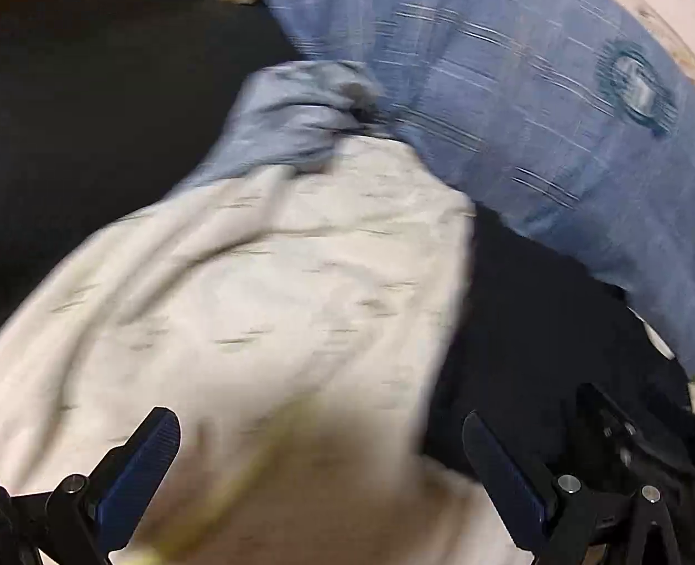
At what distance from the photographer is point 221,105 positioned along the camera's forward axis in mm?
248

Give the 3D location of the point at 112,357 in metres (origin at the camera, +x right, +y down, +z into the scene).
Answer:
(-0.114, 0.035, 0.135)

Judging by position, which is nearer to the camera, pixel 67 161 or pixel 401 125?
pixel 67 161

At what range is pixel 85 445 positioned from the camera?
10.9cm

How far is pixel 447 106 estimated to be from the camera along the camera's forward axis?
37.9cm

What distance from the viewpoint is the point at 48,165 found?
0.437 feet

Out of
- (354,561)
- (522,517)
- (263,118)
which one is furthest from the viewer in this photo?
(263,118)

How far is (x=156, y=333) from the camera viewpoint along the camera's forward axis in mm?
154

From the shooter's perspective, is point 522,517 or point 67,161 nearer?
point 522,517

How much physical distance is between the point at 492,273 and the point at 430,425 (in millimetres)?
134

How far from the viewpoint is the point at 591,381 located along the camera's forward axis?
25.2 centimetres

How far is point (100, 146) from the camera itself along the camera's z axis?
164 millimetres

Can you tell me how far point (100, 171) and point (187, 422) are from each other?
0.158 m

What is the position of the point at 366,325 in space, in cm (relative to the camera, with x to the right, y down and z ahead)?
(1.1, 2.5, 20.4)

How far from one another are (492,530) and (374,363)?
13.6 centimetres

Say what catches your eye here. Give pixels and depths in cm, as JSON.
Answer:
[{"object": "cream sheet", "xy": [273, 300], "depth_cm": 19.0}, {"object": "yellow-green strip", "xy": [218, 499], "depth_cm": 12.0}, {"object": "big blue plaid pillow", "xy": [550, 107], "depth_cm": 34.3}, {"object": "crumpled grey-blue cloth", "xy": [296, 112], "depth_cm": 28.9}]

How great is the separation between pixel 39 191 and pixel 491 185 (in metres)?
0.465

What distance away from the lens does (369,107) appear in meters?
0.392
